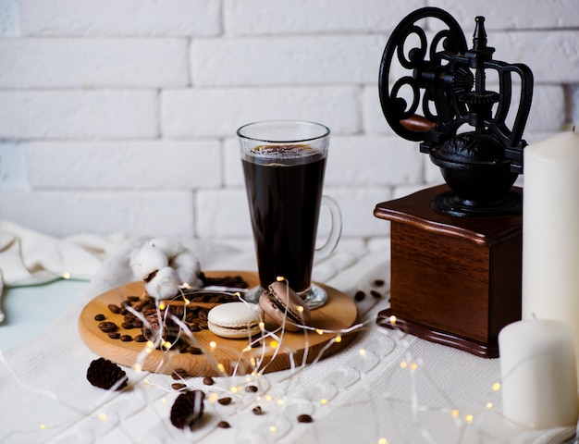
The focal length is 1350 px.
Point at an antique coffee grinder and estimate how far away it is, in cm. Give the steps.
Location: (474, 171)
Opposite edges: (443, 10), (462, 349)
Apparent size = √((462 − 443)² + (349 − 10)²) = 340 px
Actual size ≈ 26.8 cm
Distance from the camera = focal length × actual size / apparent size = 1350 × 26.8 / 340 = 106.4 cm
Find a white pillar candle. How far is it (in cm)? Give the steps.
Location: (538, 374)
Opposite edges: (532, 320), (546, 427)
Apparent size = √((546 − 532)² + (427 − 320)²) = 108 px
Actual size ≈ 7.5 cm
Distance from the camera = focal length × actual size / apparent size = 1350 × 7.5 / 108 = 93.8 cm
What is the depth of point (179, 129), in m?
1.381
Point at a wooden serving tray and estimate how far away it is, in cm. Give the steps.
Location: (223, 349)
Opposite edges: (84, 340), (353, 335)
Apparent size = √((353 − 84)² + (340 − 335)²) = 269 px
Actual size ≈ 21.1 cm
Distance from the camera = focal length × actual size / apparent size = 1350 × 21.1 / 269 = 105.9 cm
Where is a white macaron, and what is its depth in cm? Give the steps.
Location: (235, 319)
Opposite edges: (207, 322), (263, 317)
Apparent size = √((263 − 207)² + (322 − 317)²) = 56 px
Actual size ≈ 4.4 cm
Distance from the camera = focal length × actual size / apparent size = 1350 × 4.4 / 56 = 106.1 cm
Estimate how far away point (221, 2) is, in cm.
133.8
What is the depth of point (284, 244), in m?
1.124
